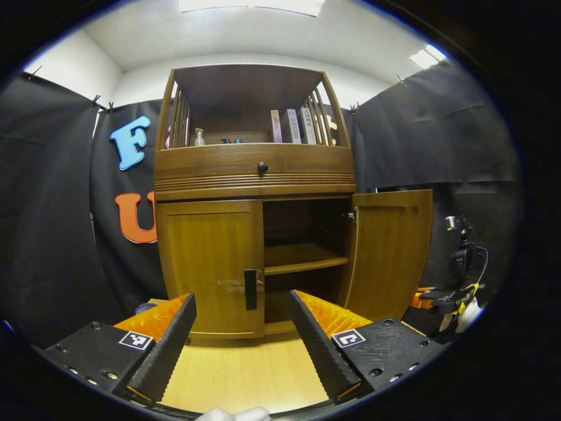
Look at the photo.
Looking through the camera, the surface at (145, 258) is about 0.720m away.
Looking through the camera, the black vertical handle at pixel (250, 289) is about 0.427m away.
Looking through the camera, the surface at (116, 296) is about 0.629m away.
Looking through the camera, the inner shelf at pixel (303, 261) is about 0.518m away.
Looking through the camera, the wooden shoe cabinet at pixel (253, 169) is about 0.431m away.
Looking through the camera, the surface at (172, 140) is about 0.470m away.
